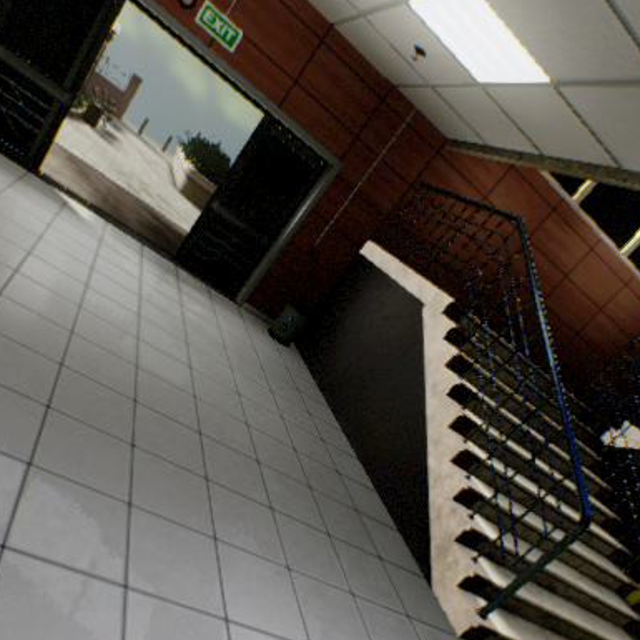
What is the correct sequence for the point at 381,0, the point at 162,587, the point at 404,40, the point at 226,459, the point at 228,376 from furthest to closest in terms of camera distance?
the point at 404,40 → the point at 381,0 → the point at 228,376 → the point at 226,459 → the point at 162,587

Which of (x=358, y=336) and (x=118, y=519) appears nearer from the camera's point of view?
(x=118, y=519)

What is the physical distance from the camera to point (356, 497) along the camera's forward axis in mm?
4377

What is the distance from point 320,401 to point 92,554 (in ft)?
14.0

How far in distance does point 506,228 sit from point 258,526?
6.50 meters

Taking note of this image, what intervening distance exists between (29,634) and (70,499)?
698 mm

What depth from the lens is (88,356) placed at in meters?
3.36

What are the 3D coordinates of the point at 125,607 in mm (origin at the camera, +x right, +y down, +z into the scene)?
(-753, 1115, 1851)

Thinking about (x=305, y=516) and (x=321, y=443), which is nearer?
(x=305, y=516)

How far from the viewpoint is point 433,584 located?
12.6 feet

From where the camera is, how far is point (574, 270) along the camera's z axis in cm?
885

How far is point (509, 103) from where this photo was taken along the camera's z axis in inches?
205

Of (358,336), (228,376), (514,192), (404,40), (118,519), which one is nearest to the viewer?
(118,519)

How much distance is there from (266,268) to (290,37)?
104 inches

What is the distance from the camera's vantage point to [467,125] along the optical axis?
21.3ft

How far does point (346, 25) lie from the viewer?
248 inches

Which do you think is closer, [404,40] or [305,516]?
[305,516]

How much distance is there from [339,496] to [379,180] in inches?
181

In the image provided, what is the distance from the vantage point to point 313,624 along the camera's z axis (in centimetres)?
255

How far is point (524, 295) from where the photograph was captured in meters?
8.76

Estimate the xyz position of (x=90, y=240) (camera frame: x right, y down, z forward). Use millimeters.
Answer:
(-2436, -817, 5522)

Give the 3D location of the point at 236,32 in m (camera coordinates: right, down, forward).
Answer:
(-0.97, -3.12, 6.34)

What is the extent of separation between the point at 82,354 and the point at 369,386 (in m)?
3.43
